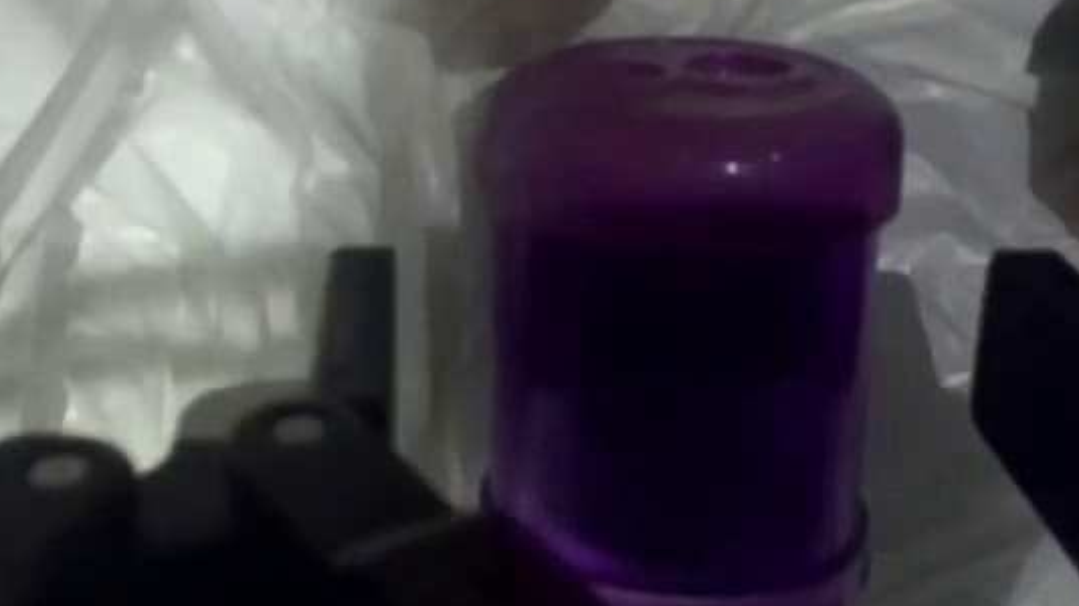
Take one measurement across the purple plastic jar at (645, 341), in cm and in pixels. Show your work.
Physical span ≈ 3.8 cm
Edges: (486, 325), (864, 365)
Span in the image = √((864 - 486)² + (365 - 325)²) = 380 px
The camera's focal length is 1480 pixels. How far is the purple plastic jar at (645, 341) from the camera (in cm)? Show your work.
Distance from the camera = focal length × physical span / span in the image = 1480 × 3.8 / 380 = 14.8 cm
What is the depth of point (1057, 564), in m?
0.193
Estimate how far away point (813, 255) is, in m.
0.143
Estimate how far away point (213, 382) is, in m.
0.186
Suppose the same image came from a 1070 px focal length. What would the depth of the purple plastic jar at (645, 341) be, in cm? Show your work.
Distance from the camera = focal length × physical span / span in the image = 1070 × 3.8 / 380 = 10.7 cm
